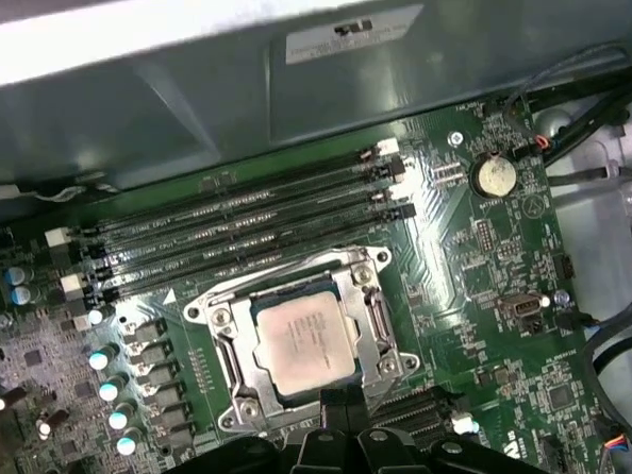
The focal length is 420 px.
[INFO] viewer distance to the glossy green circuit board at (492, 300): 21.6 centimeters
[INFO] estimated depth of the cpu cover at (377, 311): 20.2 centimeters
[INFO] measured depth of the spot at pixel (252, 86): 11.2 centimeters
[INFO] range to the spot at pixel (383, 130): 20.7 centimeters
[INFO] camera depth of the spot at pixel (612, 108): 22.4 centimeters
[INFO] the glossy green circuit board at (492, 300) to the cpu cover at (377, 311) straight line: 6.3 centimeters
